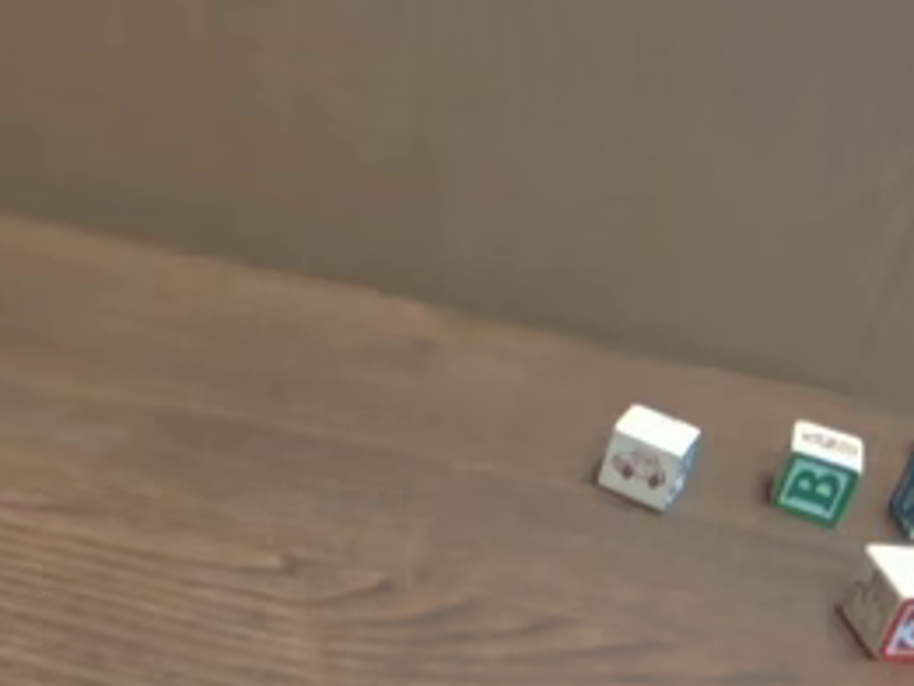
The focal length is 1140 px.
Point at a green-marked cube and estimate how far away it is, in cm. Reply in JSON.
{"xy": [817, 477], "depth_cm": 47.7}
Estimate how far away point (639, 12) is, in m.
0.552
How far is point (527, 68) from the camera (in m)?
0.575
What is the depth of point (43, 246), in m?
0.614
